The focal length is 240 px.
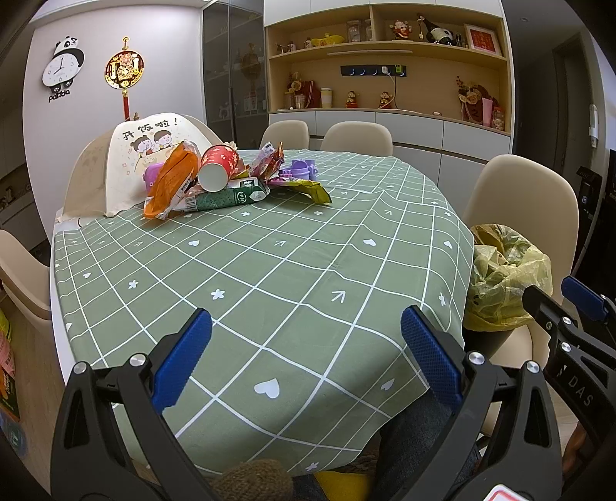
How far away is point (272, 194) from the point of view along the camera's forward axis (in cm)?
42.3

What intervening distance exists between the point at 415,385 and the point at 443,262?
0.141 meters

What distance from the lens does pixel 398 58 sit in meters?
1.141

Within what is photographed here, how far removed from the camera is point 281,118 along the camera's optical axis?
5.191ft

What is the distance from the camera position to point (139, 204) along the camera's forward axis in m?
0.454

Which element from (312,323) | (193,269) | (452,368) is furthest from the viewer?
(193,269)

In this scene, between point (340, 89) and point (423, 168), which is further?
point (340, 89)

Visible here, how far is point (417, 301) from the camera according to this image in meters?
0.188

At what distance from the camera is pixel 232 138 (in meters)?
1.919

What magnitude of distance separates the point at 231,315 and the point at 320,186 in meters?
0.248

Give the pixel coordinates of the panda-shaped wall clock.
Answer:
(62, 69)

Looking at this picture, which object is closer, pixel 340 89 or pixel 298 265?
pixel 298 265

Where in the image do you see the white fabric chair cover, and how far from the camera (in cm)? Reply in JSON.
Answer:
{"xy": [127, 169], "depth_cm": 44.8}

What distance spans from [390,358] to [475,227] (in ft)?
1.378

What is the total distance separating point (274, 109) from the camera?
161.8 cm

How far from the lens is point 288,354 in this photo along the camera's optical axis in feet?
0.487

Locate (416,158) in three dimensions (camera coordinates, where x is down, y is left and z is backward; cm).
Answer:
(-50.9, -65.0, -121.5)

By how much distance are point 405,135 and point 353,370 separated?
139.7 cm

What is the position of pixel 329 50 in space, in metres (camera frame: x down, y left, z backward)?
(-1.344, -0.162, -1.210)
